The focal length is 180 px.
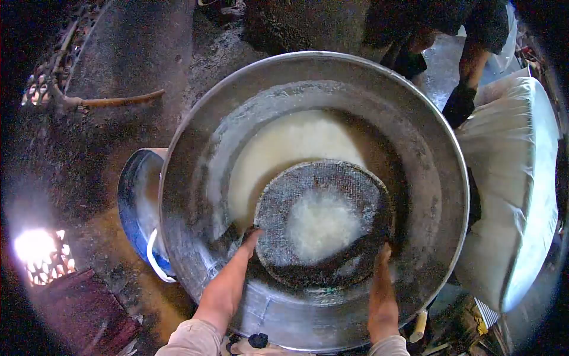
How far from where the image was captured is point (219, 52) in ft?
3.314

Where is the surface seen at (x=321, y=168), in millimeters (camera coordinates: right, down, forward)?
(111, -41, 652)

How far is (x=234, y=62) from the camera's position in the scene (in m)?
1.038

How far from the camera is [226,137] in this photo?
0.525m

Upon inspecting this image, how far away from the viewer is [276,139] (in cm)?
71.4

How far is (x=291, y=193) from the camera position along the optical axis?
701 millimetres

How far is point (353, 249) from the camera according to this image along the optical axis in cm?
67.2

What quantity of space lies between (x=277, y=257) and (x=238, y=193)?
323 millimetres

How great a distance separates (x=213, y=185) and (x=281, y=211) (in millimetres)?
281

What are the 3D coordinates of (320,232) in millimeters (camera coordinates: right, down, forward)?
(120, 214, 726)

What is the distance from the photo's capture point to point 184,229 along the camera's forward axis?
1.469 ft

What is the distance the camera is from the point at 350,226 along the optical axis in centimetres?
70.1

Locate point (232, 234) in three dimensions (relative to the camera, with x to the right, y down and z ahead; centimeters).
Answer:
(-24.9, 22.9, 72.5)

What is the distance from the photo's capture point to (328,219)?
2.340 feet

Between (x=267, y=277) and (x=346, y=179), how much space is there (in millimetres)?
496
